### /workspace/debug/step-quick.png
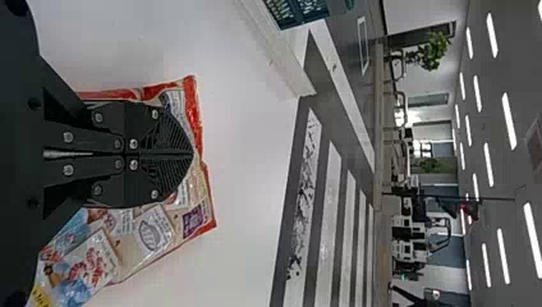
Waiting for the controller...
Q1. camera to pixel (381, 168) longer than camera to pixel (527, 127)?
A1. Yes.

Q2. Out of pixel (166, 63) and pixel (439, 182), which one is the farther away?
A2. Pixel (439, 182).

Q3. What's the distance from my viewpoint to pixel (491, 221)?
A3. 7.6 m.

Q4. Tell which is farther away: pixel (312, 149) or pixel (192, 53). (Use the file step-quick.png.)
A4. Pixel (312, 149).

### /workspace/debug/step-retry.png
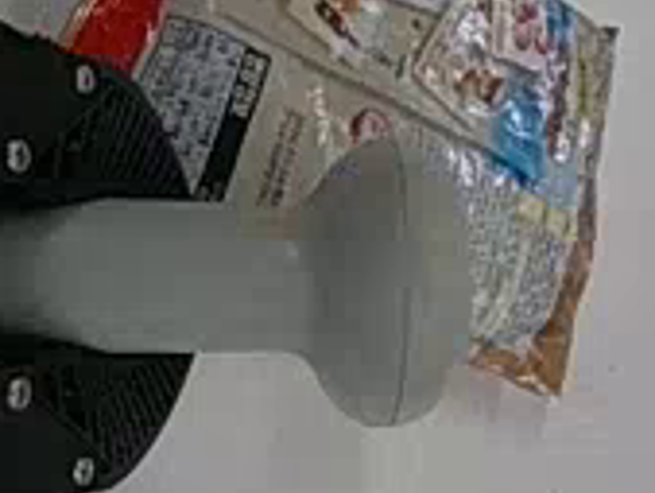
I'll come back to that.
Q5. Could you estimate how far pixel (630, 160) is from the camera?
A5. 0.4 m.

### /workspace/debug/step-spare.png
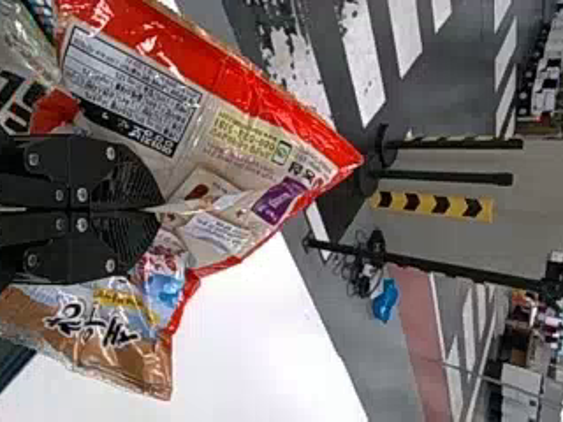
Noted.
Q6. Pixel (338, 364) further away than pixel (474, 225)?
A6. No.

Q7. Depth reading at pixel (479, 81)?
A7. 5.1 m.

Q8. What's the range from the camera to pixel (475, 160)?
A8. 2.7 m.

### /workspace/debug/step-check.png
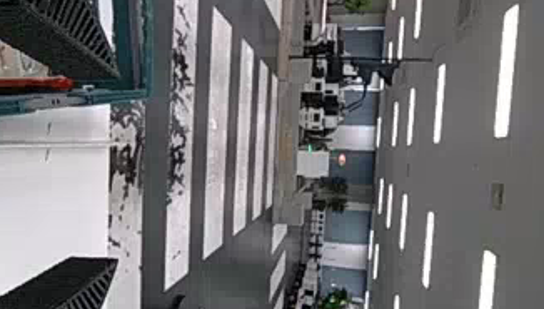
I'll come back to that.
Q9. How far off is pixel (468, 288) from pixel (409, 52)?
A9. 6.4 m.

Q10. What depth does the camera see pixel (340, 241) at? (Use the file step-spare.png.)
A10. 2.5 m.

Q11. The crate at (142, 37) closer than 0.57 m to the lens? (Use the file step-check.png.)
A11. Yes.

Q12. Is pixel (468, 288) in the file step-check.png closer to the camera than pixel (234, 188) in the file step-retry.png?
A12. No.

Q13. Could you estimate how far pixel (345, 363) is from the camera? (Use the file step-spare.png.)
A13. 2.8 m.

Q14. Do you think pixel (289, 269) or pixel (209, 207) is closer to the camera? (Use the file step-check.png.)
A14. Pixel (209, 207).

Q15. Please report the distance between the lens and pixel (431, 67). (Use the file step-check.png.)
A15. 6.9 m.

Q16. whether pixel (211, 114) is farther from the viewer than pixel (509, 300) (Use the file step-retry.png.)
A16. No.

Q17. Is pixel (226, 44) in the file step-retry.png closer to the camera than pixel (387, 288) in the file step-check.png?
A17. Yes.

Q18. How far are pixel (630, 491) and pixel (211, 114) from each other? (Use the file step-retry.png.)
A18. 0.3 m.

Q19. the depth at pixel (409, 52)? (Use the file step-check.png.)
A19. 9.2 m.

